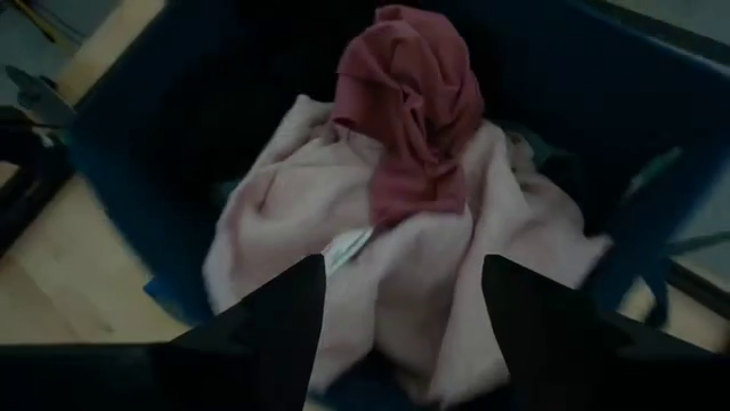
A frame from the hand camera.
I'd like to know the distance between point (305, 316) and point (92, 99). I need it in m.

Roughly 0.311 m

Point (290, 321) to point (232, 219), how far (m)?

Roughly 0.190 m

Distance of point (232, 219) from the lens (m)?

Roughly 0.248 m

